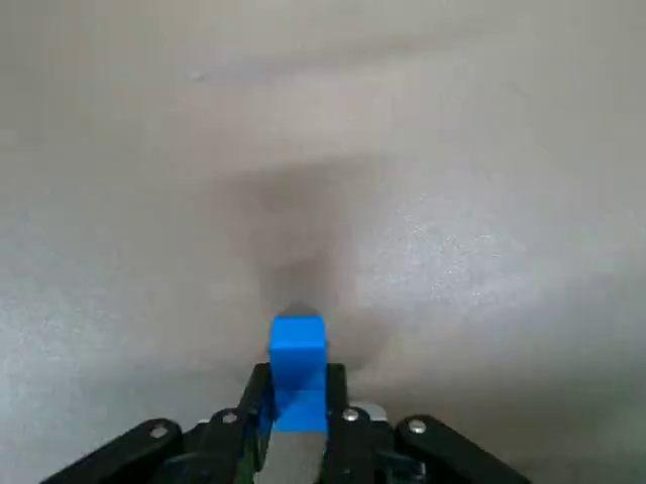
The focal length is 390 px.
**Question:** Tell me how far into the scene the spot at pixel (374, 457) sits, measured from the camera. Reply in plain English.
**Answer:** The estimated depth of the spot at pixel (374, 457) from the camera is 8.7 cm.

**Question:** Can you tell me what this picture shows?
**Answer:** A black robotic gripper holds a bright blue block over a plain, pale greyish-beige surface with soft shadows and a slight sheen.

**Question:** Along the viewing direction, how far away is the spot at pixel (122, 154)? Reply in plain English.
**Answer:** In camera coordinates, the spot at pixel (122, 154) has a depth of 12.7 cm.

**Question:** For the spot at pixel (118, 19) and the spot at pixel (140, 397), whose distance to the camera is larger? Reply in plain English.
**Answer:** Of the spot at pixel (118, 19) and the spot at pixel (140, 397), the one farther from the camera is the spot at pixel (140, 397).

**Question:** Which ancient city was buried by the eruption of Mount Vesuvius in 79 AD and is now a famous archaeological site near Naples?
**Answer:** Pompeii

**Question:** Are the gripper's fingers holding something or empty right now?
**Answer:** The gripper's fingers are closed around a blue block.

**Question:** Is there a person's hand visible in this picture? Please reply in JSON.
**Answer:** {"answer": "no"}

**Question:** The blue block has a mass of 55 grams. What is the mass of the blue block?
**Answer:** The blue block has a mass of 55 grams.

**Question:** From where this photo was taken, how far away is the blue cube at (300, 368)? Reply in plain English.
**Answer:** Seen from the camera, the blue cube at (300, 368) lies at a depth of 14.0 cm.

